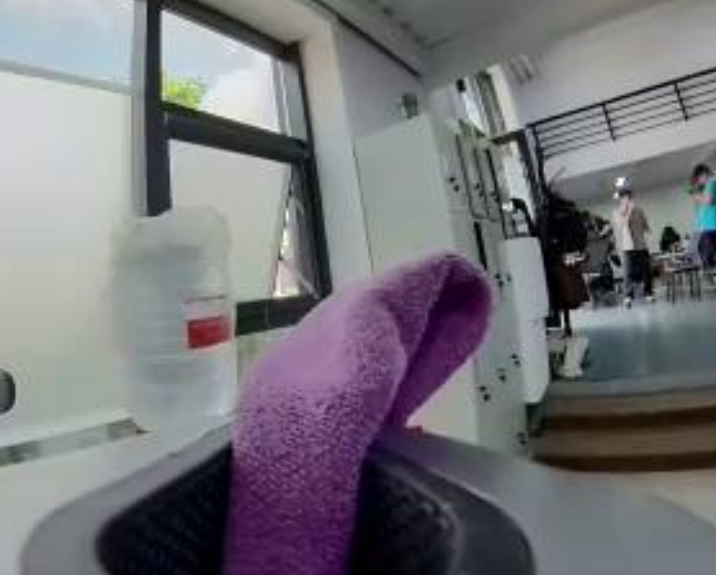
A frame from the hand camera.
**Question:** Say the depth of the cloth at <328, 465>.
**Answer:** I'd estimate 82 mm.

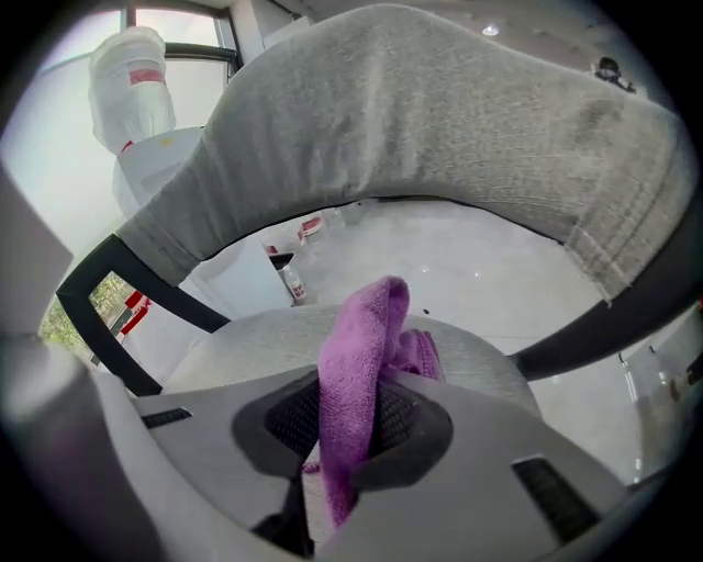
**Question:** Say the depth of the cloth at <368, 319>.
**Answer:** I'd estimate 97 mm.

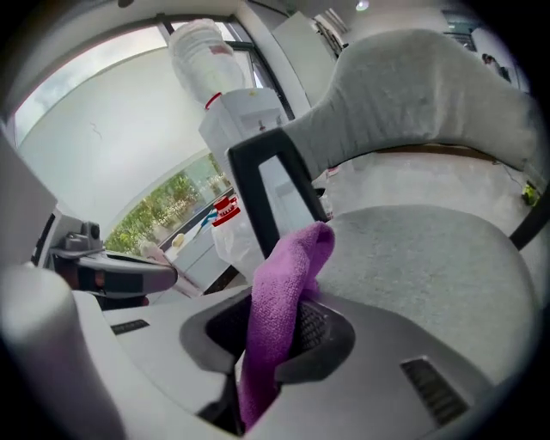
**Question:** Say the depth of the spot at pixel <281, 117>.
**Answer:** I'd estimate 480 mm.

